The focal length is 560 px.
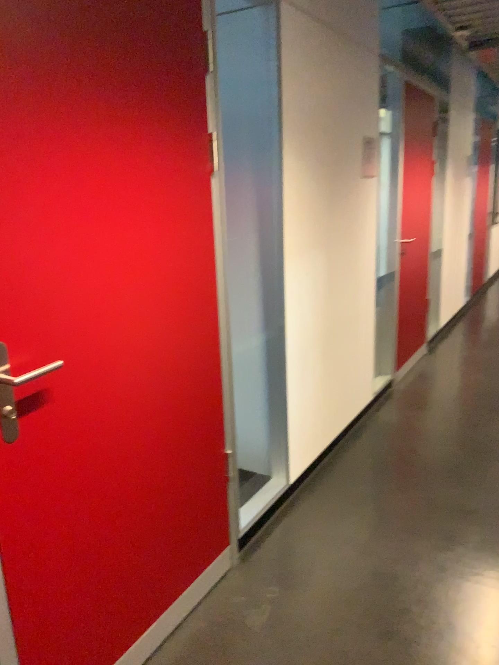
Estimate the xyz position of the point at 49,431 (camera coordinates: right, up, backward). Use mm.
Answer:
(-481, -257, -1346)

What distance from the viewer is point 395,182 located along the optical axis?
3.70m

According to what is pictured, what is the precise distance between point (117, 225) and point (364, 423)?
243 centimetres

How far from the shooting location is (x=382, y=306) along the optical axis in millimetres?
3676

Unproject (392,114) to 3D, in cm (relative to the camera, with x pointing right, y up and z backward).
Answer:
(92, 135, -355)

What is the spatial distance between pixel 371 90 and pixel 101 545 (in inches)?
107

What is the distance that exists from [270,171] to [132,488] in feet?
4.49

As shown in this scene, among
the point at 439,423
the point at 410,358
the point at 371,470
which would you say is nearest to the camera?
the point at 371,470

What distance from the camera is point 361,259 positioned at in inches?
126

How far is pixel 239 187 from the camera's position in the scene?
2.45m

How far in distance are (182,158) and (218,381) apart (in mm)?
780

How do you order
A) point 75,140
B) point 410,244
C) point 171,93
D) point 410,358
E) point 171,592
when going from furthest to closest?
point 410,358 → point 410,244 → point 171,592 → point 171,93 → point 75,140

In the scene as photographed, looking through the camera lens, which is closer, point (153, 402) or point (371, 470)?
point (153, 402)

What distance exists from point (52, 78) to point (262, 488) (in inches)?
78.5

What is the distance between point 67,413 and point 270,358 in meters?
1.26

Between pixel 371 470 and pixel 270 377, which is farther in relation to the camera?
pixel 371 470

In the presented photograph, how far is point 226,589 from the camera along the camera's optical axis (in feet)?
6.78

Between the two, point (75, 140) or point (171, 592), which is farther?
point (171, 592)

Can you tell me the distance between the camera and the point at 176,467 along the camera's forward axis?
1.82 metres

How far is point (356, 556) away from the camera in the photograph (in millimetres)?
2219

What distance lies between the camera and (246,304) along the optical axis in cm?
257

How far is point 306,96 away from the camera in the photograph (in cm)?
242

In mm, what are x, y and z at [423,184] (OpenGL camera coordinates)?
(1366, 1097, -4336)
